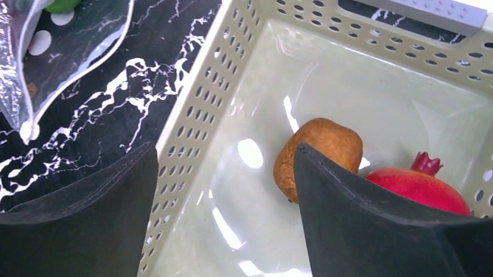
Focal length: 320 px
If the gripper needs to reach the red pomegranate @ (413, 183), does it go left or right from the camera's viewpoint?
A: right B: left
A
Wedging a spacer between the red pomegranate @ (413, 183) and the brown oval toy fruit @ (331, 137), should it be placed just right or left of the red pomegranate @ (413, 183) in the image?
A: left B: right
A
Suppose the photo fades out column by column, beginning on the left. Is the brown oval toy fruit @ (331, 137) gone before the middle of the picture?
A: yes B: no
B
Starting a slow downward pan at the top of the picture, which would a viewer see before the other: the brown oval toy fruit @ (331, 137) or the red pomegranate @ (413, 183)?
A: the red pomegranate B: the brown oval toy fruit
B
